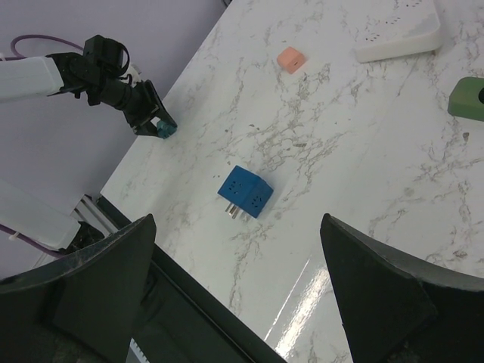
To be in line with the green power strip at column 466, row 100, the fingertips should slide 30.4 centimetres right.
Measured along the approach axis, the fingertips are short of the green power strip at column 466, row 100 by 25.3 centimetres.
